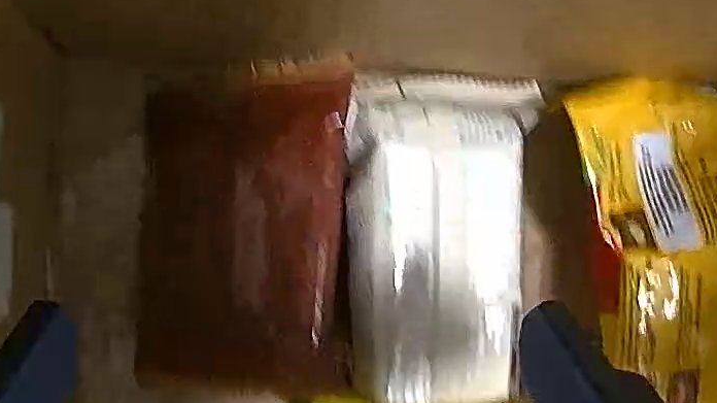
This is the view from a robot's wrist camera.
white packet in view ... Y
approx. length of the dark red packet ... 82 millimetres
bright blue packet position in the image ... can't see any bright blue packet
